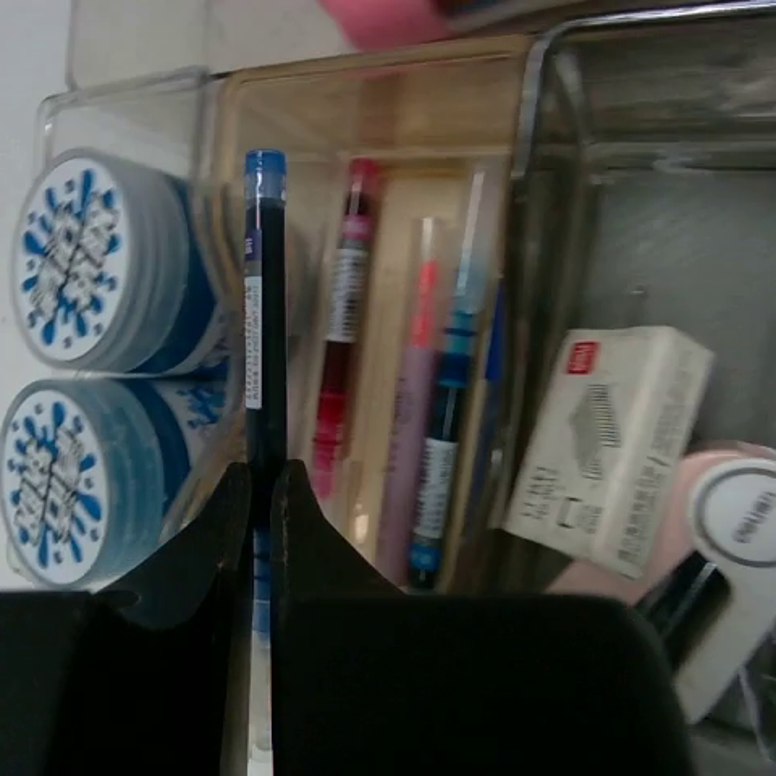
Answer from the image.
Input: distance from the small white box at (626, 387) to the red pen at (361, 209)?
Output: The distance is about 102 millimetres.
